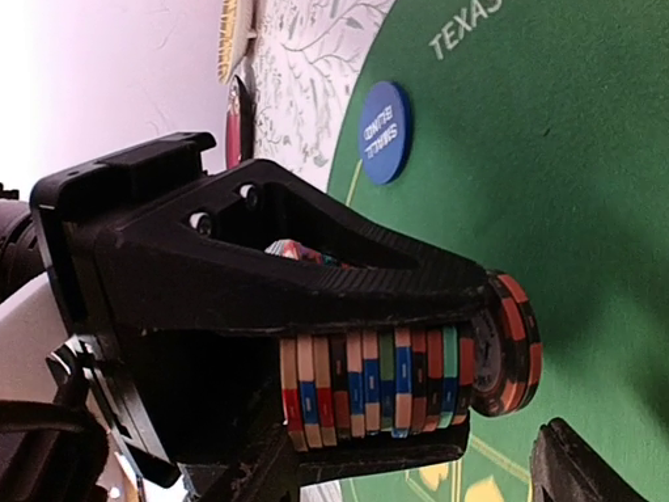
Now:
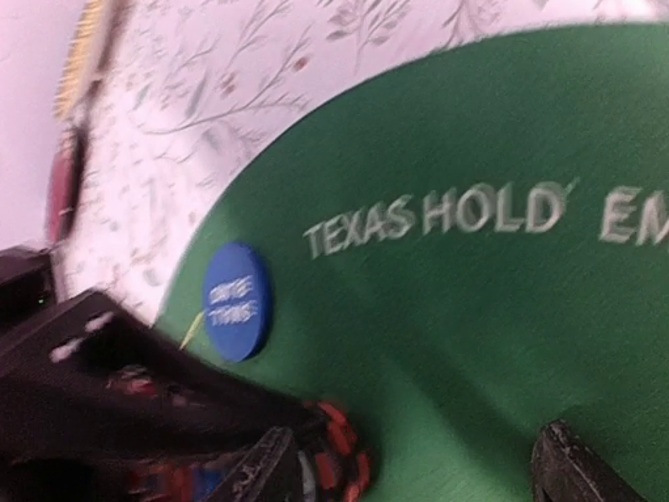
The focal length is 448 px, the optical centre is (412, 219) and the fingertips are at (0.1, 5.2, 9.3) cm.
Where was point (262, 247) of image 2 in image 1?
[399, 74]
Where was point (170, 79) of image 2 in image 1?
out of view
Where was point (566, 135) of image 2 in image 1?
out of view
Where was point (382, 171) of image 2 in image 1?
out of view
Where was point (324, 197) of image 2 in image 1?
[439, 13]
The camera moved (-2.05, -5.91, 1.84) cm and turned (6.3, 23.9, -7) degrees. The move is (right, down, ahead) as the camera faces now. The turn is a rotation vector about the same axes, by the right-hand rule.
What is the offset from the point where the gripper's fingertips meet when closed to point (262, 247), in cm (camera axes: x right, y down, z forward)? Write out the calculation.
Same point in image 1: (399, 74)
Lens distortion: small
Without the rotation = (399, 74) rotated by (-6.3, -23.9, 7) degrees = (219, 104)
Disparity in y = 104 - 247 = -143 px
Pixels from centre = 104 - 219 = -115 px
Depth = (focal length * move down - pixels from centre * move ahead) / disparity = (448 * (-5.91) - (-115) * 1.84) / (-143) = (-2647.68 - (-211.6)) / (-143) = -2436.08 / (-143) = 17.0 cm
Right of the camera ≈ -5.9 cm
Down from the camera ≈ 1.1 cm
Offset = (right, down, depth) - fingertips = (-5.9, 1.1, 17.0) - (0.1, 5.2, 9.3) = (-6.0, -4.1, 7.7) cm
Would closing now pinch that exact spot? no
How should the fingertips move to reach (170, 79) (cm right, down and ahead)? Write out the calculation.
Same point in image 1: out of view, so can't triangulate
Depth ≈ 25.5 cm
Right of the camera ≈ -15.8 cm
Down from the camera ≈ -9.2 cm
Offset = (right, down, depth) - fingertips = (-15.8, -9.2, 25.5) - (0.1, 5.2, 9.3) = (-15.9, -14.4, 16.2) cm
Would closing now pinch that exact spot? no
